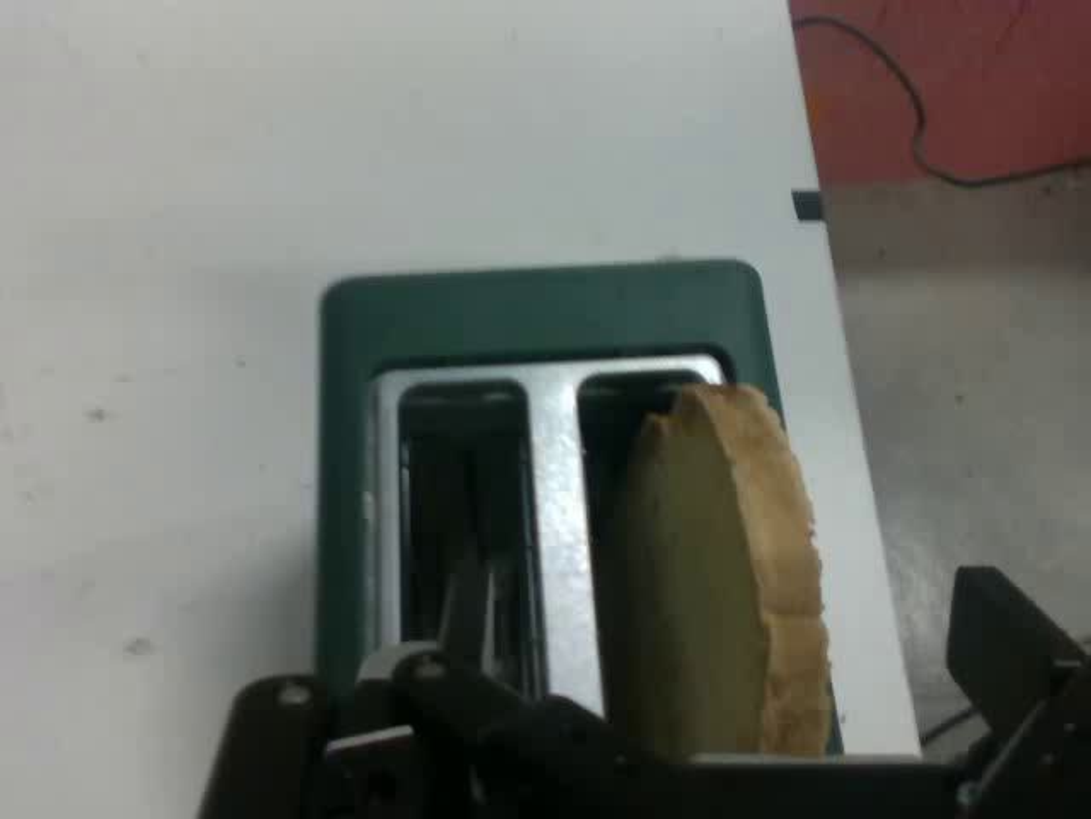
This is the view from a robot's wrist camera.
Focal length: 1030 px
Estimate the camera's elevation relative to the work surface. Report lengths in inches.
16.1 inches.

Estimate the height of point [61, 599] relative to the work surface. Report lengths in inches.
0.0 inches.

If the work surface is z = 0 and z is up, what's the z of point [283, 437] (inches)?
0.0 inches.

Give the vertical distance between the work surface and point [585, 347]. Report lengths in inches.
6.4 inches.

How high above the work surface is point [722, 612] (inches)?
7.6 inches.

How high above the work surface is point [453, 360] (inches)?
6.3 inches.

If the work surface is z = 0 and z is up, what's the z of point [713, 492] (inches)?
7.8 inches.

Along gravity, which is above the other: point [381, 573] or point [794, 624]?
Point [794, 624].

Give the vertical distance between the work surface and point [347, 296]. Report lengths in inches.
6.4 inches.

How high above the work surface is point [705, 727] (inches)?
6.8 inches.

